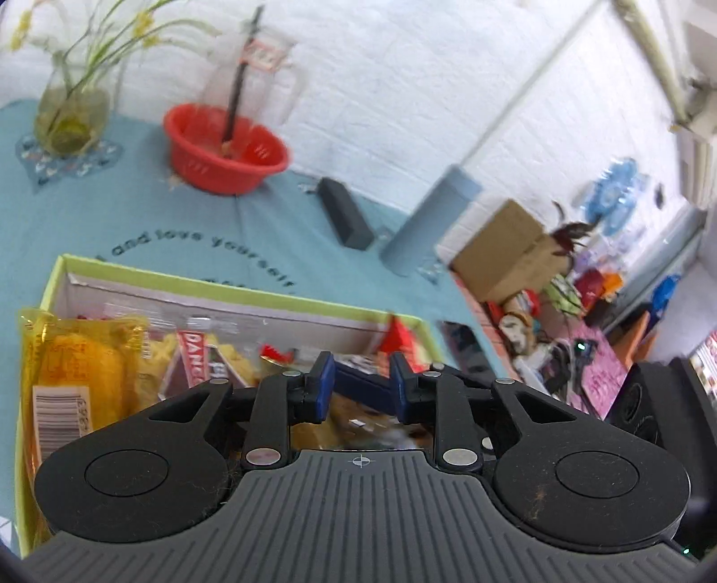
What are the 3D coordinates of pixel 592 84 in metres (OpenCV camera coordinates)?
(0.567, -0.491, 0.579)

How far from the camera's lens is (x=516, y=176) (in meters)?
0.76

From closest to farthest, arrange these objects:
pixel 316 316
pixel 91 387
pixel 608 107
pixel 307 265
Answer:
1. pixel 91 387
2. pixel 316 316
3. pixel 307 265
4. pixel 608 107

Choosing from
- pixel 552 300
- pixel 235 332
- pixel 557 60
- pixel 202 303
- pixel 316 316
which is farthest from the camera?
pixel 552 300

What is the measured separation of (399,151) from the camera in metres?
0.61

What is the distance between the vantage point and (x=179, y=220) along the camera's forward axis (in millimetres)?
322

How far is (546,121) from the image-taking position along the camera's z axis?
641mm

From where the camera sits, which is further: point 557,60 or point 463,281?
point 463,281

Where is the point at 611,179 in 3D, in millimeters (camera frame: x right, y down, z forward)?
(860, -354, 892)

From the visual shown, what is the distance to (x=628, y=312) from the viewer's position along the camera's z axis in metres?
2.29

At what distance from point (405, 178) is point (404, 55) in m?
0.26

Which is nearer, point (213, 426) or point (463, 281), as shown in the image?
point (213, 426)

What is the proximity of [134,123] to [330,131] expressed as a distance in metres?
0.33

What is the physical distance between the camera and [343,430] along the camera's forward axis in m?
0.17

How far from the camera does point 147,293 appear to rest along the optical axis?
0.17m

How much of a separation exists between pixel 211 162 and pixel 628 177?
1.32 m

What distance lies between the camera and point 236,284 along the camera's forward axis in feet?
1.03

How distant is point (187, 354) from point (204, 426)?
102 mm

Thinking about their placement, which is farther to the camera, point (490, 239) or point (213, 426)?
point (490, 239)

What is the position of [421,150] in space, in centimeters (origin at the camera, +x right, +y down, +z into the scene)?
(11.3, -26.0, 62.3)

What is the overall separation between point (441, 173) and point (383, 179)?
13.6 centimetres

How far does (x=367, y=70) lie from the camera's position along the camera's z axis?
468 mm

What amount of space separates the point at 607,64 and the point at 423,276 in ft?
2.42
